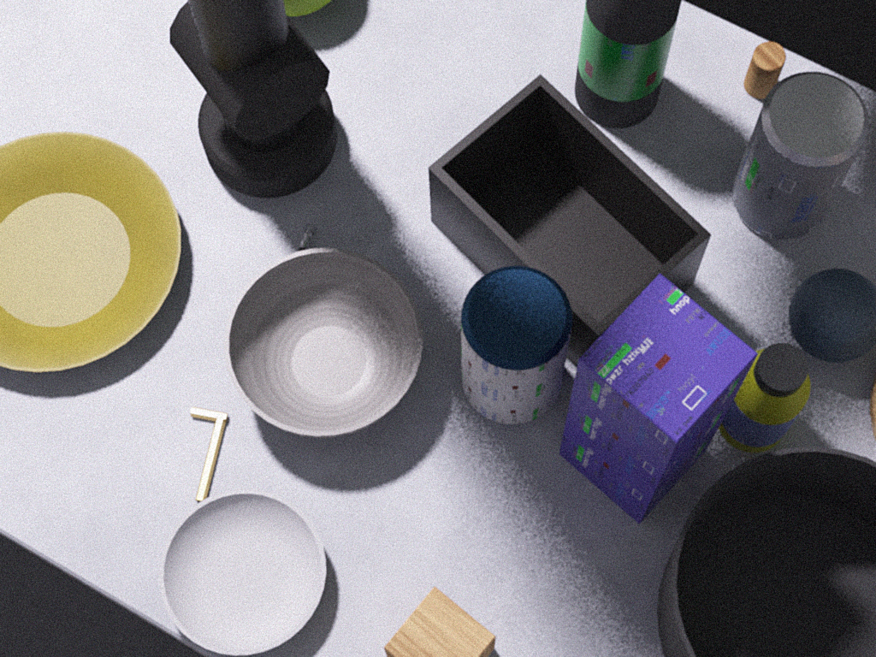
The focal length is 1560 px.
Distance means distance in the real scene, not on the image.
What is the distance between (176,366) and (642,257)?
322 millimetres

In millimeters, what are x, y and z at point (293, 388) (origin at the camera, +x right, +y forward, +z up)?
(-95, 1034, -40)

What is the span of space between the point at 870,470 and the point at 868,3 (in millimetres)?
801

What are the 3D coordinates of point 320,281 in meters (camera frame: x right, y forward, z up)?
(-0.078, 1.043, 0.031)

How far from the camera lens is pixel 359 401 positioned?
1029 millimetres

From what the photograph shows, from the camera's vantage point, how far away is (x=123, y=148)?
1076mm

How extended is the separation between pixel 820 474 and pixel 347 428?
0.962 ft

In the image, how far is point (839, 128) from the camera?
37.85 inches

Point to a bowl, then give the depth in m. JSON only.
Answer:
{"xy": [323, 342], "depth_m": 1.045}

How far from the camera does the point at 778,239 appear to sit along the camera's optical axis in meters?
1.064

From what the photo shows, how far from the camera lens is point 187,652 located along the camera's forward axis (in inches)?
71.76

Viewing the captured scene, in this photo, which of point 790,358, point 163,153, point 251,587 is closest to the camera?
point 790,358

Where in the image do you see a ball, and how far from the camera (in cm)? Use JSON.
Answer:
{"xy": [834, 315], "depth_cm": 98.8}

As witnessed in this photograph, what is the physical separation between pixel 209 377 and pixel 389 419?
12.4 cm

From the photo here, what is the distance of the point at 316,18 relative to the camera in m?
1.134

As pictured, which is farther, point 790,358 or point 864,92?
point 864,92

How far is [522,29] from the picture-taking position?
1128mm

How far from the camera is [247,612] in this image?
985mm

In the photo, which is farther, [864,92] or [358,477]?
[864,92]
